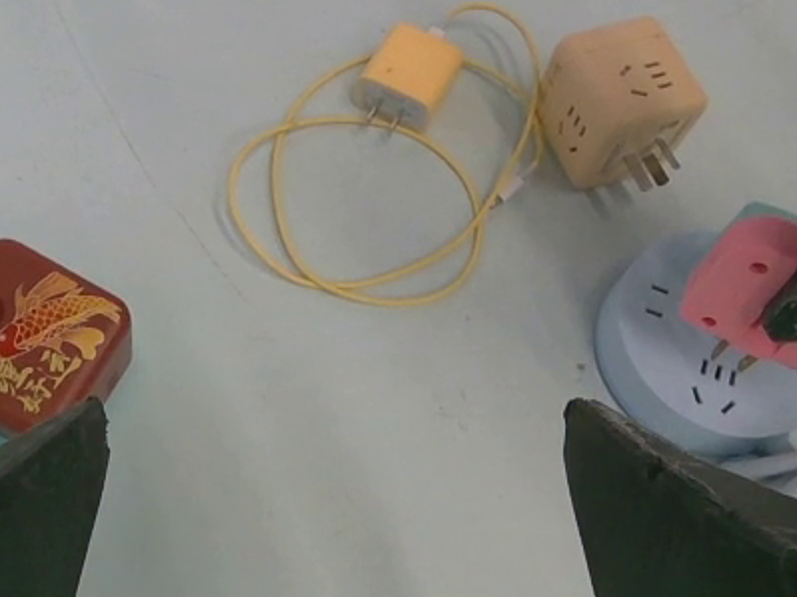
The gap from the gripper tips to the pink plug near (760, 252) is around 18.7 centimeters.
